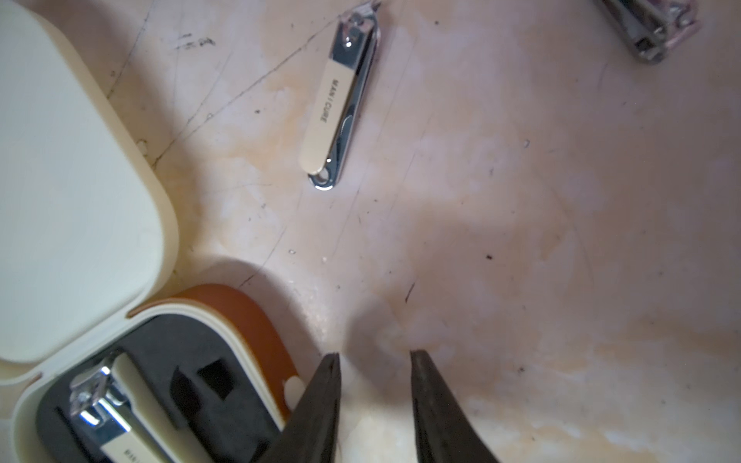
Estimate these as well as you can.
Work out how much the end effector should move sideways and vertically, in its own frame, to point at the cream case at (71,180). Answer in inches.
Left 4.8 inches, up 2.2 inches

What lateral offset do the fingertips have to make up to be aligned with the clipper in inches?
Left 0.5 inches

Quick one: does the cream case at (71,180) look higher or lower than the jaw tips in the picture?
Higher

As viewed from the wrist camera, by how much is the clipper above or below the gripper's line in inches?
Up 3.3 inches

